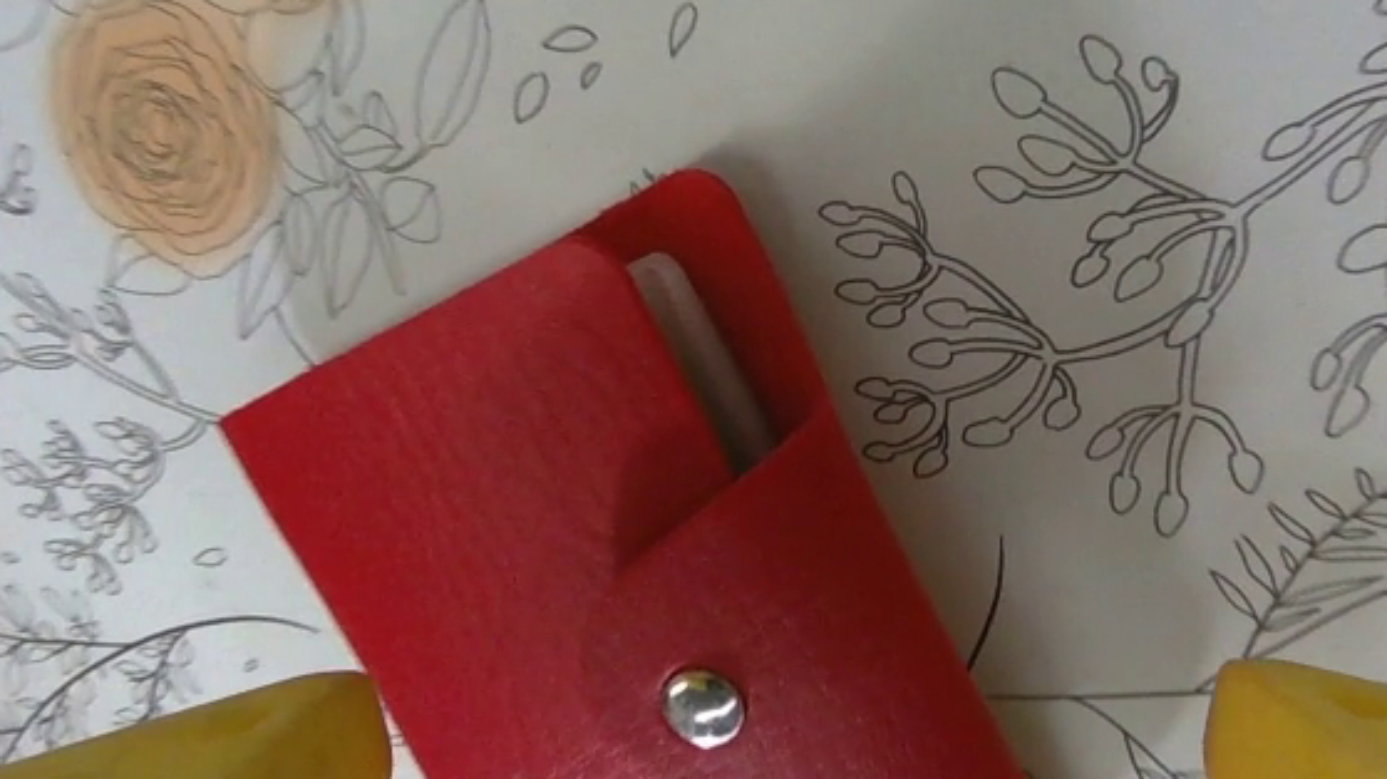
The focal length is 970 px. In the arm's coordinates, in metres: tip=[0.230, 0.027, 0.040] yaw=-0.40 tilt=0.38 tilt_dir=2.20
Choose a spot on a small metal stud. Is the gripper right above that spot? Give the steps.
Small metal stud: pixel (705, 708)
Going straight down, the gripper lands at: (834, 648)
Offset right in the image ≈ -0.015 m
Offset up in the image ≈ -0.008 m
Image right, in the arm's axes = (cos(yaw), sin(yaw)) = (cos(-0.40), sin(-0.40)) = (0.921, -0.389)
Image up, in the arm's axes = (-sin(yaw), cos(yaw)) = (0.389, 0.921)
Move = offset right · image right + offset up · image up = -0.015 · (0.921, -0.389) + (-0.008) · (0.389, 0.921) = (-0.017, -0.002) m
Target = tip + move = (0.230, 0.027) + (-0.017, -0.002) = (0.213, 0.025) m
Length of the move = √((-0.017)² + (-0.002)²) = 0.017 m
Lined up (within 0.02 m)? 0.017 < 0.02, so yes
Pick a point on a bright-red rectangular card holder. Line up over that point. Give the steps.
Bright-red rectangular card holder: pixel (499, 489)
Going straight down, the gripper lands at: (834, 648)
Offset right in the image ≈ -0.040 m
Offset up in the image ≈ 0.015 m
Image right, in the arm's axes = (cos(yaw), sin(yaw)) = (cos(-0.40), sin(-0.40)) = (0.921, -0.389)
Image up, in the arm's axes = (-sin(yaw), cos(yaw)) = (0.389, 0.921)
Move = offset right · image right + offset up · image up = -0.040 · (0.921, -0.389) + 0.015 · (0.389, 0.921) = (-0.031, 0.029) m
Target = tip + move = (0.230, 0.027) + (-0.031, 0.029) = (0.199, 0.056) m
Length of the move = √((-0.031)² + 0.029²) = 0.042 m
Lined up before moving (within 0.02 m)? 0.042 ≥ 0.02, so no
